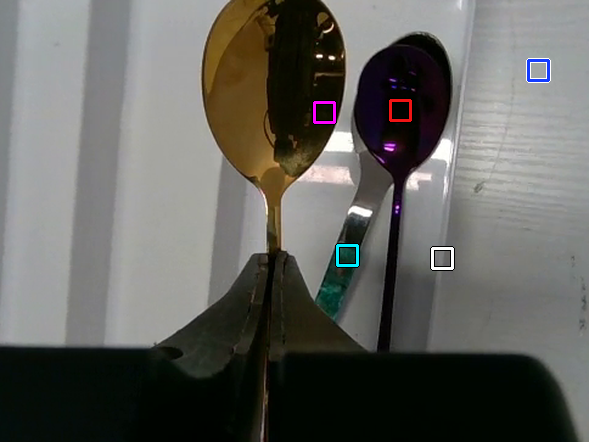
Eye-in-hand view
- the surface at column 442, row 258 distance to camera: 22.0cm
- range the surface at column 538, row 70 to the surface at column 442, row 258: 9.3cm
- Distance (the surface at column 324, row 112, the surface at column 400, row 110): 8.5cm
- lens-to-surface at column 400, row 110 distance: 19.8cm
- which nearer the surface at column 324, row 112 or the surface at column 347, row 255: The surface at column 324, row 112
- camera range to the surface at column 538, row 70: 20.7cm
